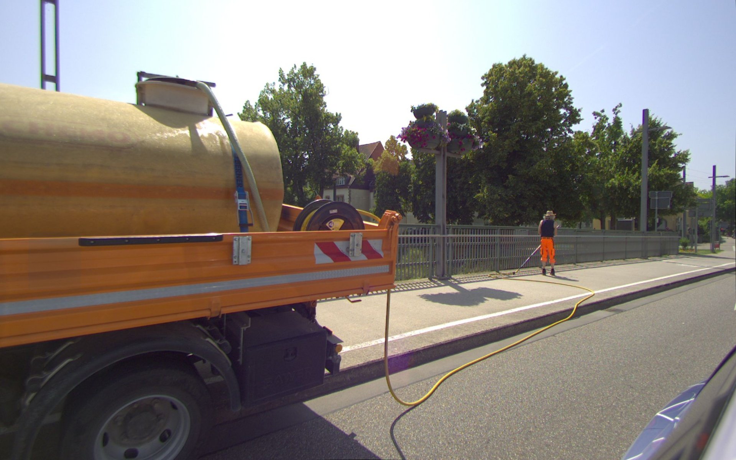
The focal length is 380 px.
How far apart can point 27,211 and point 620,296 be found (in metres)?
9.29

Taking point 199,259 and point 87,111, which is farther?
point 87,111

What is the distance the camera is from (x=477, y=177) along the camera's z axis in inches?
1276

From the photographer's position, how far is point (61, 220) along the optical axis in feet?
6.60

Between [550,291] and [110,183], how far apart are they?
26.3 feet

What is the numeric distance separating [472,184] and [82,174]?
109 feet

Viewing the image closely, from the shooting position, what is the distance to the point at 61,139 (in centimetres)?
199

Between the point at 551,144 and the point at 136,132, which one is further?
the point at 551,144

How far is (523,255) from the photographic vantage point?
11.6 m

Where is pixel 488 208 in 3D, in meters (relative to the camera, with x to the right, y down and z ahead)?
(9.31, -1.23, 28.26)

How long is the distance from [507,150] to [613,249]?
69.8 ft

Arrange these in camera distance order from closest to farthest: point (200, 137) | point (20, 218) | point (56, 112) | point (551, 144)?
point (20, 218) < point (56, 112) < point (200, 137) < point (551, 144)

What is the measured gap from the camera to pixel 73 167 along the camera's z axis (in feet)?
6.53

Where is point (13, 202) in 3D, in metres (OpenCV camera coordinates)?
(-1.71, -0.11, 1.86)

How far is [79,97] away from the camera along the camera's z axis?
2.31 meters

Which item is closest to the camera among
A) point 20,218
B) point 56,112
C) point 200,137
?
point 20,218

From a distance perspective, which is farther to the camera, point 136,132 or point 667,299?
point 667,299

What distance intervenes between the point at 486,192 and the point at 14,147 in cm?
2847

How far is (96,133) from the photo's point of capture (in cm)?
211

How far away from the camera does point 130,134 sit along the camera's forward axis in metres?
2.23

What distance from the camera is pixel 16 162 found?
72.8 inches

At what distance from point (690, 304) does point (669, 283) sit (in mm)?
2764

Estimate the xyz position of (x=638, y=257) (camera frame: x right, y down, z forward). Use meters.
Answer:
(12.83, 1.43, 17.70)
